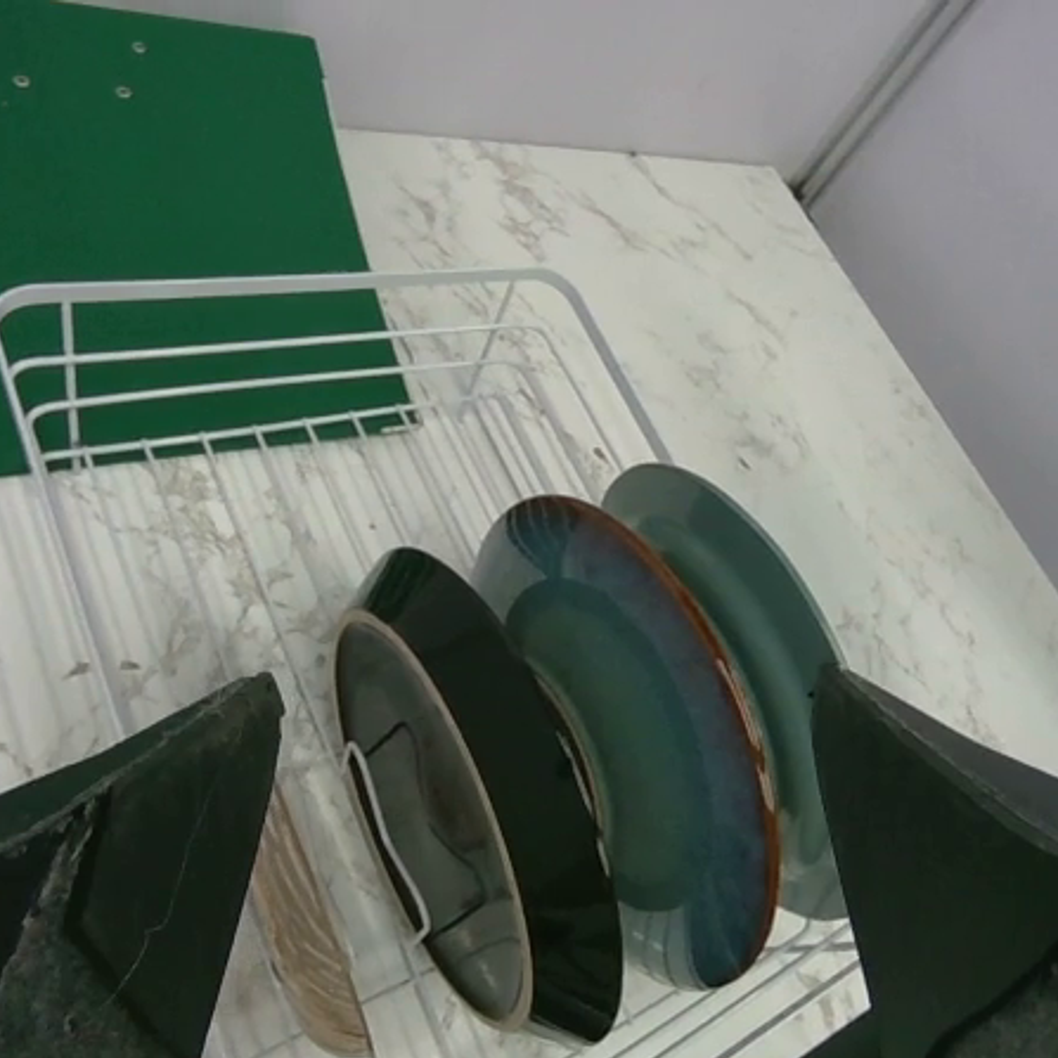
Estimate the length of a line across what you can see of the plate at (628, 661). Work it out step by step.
Physical size ≈ 18.4 cm
Edge pixels: (550, 498), (747, 965)
Size in the image = √((747 − 550)² + (965 − 498)²) = 507 px
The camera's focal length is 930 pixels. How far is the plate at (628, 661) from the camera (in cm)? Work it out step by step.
Distance from the camera = focal length × physical size ÷ size in the image = 930 × 18.4 ÷ 507 = 33.8 cm
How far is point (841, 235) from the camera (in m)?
1.00
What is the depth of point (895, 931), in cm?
10.9
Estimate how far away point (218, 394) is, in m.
0.53
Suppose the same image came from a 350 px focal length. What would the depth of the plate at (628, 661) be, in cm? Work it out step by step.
Distance from the camera = focal length × physical size ÷ size in the image = 350 × 18.4 ÷ 507 = 12.7 cm
